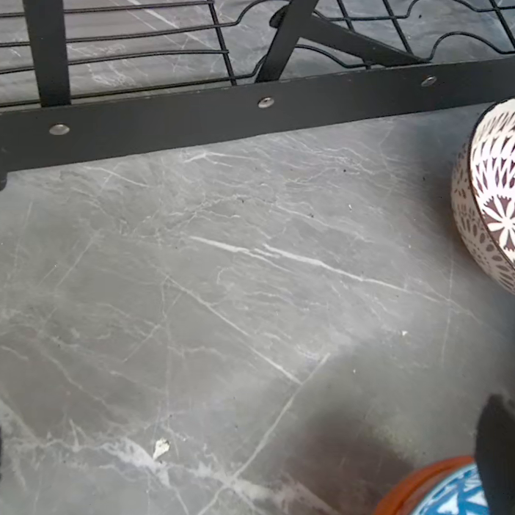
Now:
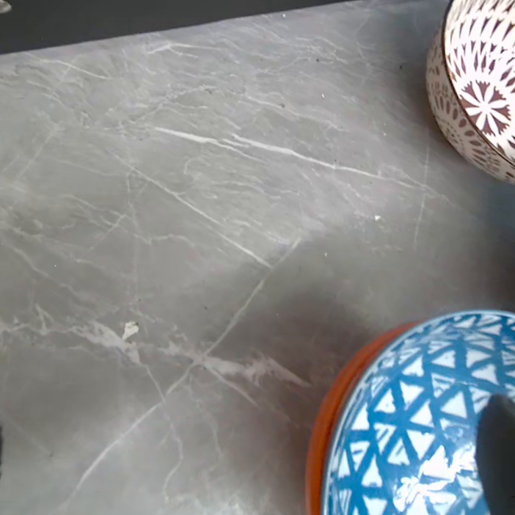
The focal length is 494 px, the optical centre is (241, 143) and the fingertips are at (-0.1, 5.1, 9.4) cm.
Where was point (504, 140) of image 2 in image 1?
out of view
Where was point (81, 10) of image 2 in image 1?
[132, 131]
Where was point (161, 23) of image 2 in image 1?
[202, 139]
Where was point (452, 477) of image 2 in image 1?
out of view
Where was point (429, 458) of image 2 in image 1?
out of view
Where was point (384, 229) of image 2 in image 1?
[411, 346]
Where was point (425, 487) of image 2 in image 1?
out of view
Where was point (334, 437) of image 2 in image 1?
out of view
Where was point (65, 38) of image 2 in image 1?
[114, 153]
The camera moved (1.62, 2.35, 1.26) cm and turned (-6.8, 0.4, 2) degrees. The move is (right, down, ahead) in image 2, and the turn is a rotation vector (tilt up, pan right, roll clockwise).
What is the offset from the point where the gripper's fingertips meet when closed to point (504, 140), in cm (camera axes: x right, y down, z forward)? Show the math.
Same point in image 1: out of view, so can't triangulate
Depth ~ 28.4 cm
Right of the camera = (x - centre x) * depth / focal length = (504 - 241) * 28.4 / 494 = 15.1 cm
Down from the camera = (y - centre y) * depth / focal length = (140 - 143) * 28.4 / 494 = -0.2 cm
From the fingertips = (right, down, depth) - fingertips = (15.1, -0.2, 28.4) - (-0.1, 5.1, 9.4) = (15.2, -5.3, 19.0) cm
Between the fingers? no
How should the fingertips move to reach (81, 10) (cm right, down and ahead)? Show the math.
Same point in image 1: (132, 131)
Lens distortion: small, but non-square pixels can throw off triangulation
Depth ~ 21.5 cm
Right of the camera ~ -7.0 cm
Down from the camera ~ -5.4 cm
From the fingertips = (right, down, depth) - fingertips = (-7.0, -5.4, 21.5) - (-0.1, 5.1, 9.4) = (-6.9, -10.5, 12.1) cm
Between the fingers? no
